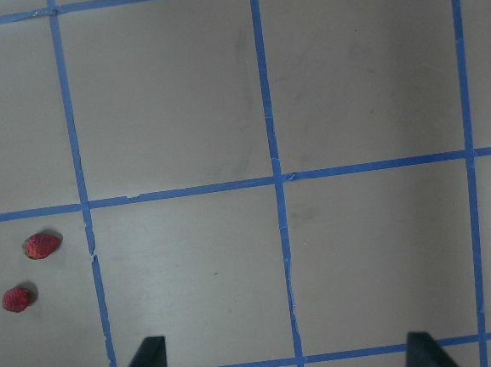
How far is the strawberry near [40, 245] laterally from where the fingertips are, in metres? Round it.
0.27 m to the left
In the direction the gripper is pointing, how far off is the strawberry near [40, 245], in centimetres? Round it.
31 cm
